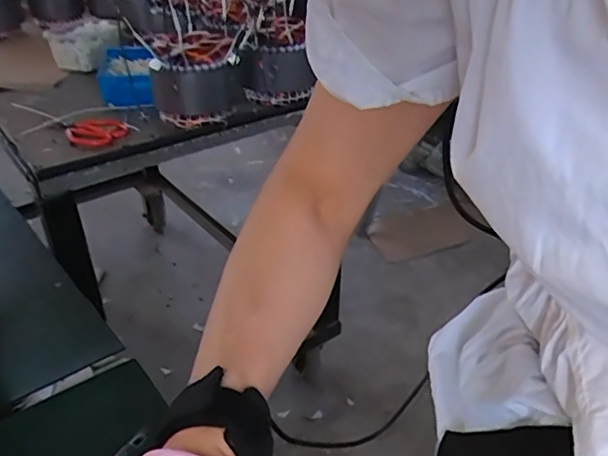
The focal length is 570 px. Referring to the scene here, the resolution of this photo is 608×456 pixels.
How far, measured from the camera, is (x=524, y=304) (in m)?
0.336

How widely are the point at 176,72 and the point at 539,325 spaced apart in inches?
30.74

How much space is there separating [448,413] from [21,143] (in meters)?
0.787

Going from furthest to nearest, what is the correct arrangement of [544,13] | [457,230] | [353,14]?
[457,230] > [353,14] > [544,13]

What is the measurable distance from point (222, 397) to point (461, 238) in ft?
5.879

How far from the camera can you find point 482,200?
24.4cm

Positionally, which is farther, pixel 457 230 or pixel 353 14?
pixel 457 230

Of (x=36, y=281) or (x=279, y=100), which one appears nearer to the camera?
(x=36, y=281)

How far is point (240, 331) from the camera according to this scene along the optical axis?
0.321m

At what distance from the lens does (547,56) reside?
196 millimetres

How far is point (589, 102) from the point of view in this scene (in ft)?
0.639

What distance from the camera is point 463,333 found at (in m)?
0.443

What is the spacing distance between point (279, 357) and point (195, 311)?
153.2cm

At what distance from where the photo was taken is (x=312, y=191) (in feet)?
1.201

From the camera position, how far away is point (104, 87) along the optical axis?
1.076 m

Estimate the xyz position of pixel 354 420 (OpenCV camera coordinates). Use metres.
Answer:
(0.131, 0.503, 1.481)

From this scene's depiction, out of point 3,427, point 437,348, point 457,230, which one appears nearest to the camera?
point 437,348

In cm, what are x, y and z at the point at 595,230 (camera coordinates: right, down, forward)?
(10.7, 0.1, 21.0)

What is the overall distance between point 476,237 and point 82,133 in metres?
1.442

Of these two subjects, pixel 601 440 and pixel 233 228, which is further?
pixel 233 228

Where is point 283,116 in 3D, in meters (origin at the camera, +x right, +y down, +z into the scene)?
(-0.037, -0.205, 1.044)

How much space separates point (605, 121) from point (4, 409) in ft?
1.857

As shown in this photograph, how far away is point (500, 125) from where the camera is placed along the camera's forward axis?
212 millimetres
